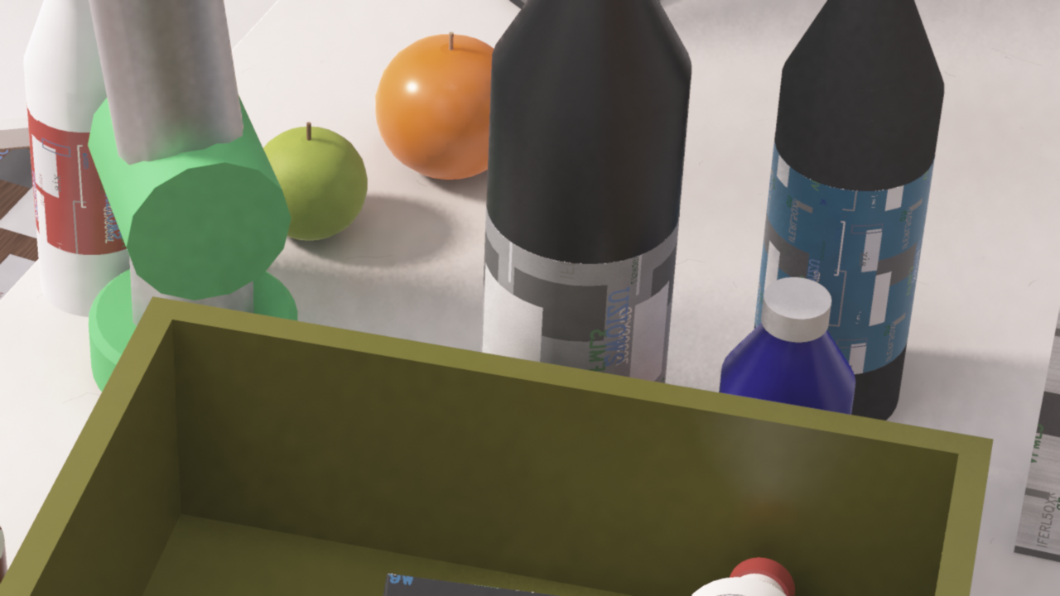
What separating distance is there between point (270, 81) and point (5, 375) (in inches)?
11.49

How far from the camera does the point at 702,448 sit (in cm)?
131.5

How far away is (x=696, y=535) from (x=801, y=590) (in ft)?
0.18

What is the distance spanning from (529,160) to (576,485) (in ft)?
0.50

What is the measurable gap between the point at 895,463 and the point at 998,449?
19.2 cm

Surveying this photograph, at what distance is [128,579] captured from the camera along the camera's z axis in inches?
52.64

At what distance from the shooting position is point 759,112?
169.9cm

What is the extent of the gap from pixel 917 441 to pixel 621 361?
149 millimetres

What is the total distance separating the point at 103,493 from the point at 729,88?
0.57 m

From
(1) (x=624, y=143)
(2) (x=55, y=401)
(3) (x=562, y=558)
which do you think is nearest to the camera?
(1) (x=624, y=143)

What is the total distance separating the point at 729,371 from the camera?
52.84 inches

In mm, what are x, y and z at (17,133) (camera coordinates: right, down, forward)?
(-409, -131, 2390)

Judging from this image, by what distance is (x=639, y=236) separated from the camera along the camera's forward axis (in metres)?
1.32

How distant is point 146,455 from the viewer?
1333 mm

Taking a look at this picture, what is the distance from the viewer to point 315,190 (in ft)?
5.08

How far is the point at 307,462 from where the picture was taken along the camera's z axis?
4.500 ft

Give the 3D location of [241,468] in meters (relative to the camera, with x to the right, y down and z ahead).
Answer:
(-0.133, 0.079, 1.383)

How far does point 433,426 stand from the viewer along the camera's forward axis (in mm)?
1342

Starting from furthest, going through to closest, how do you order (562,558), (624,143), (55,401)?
(55,401) > (562,558) > (624,143)

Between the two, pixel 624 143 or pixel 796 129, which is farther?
pixel 796 129

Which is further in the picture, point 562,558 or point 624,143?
point 562,558

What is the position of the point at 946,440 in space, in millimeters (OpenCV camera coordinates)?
(180, 62, 1292)
